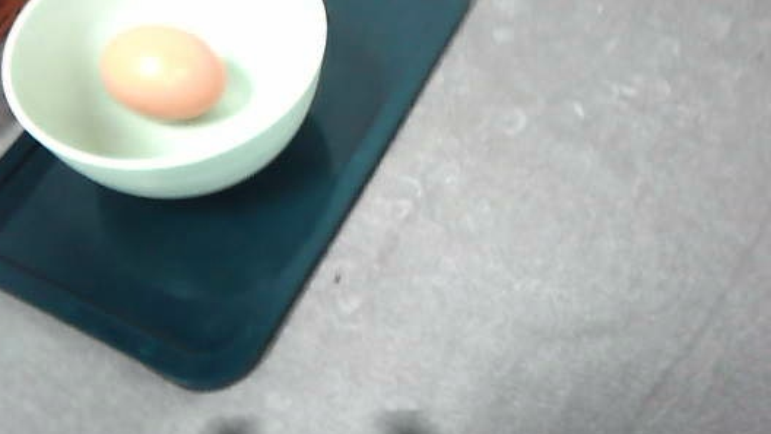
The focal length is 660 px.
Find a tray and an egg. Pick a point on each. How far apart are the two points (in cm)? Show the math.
Tray: at (189, 285), depth ≈ 28.6 cm
Egg: at (159, 70), depth ≈ 28.5 cm
Difference across the image ≈ 9.3 cm
Depth difference = 28.6 - 28.5 = 0.1 cm
Straight-line distance = √(difference across the image² + depth difference²) = √(9.3² + 0.1²) = 9.3 cm
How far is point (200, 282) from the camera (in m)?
0.29
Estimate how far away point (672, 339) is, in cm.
26.5
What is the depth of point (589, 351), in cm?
26.5
